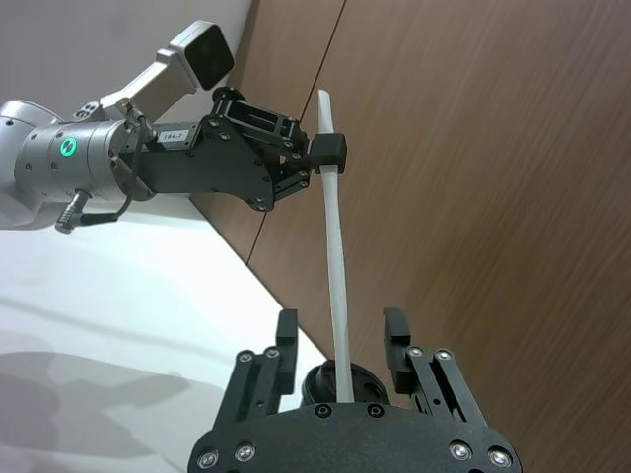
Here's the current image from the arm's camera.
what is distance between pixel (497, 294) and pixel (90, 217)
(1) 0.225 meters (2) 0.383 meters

2

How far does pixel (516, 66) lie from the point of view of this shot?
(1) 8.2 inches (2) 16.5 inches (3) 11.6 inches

2

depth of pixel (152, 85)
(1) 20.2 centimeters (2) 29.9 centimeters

2

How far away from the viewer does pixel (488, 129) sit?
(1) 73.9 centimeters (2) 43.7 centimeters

2

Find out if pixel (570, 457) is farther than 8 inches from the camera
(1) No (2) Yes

2

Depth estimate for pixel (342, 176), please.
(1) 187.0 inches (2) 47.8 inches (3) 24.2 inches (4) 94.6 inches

3

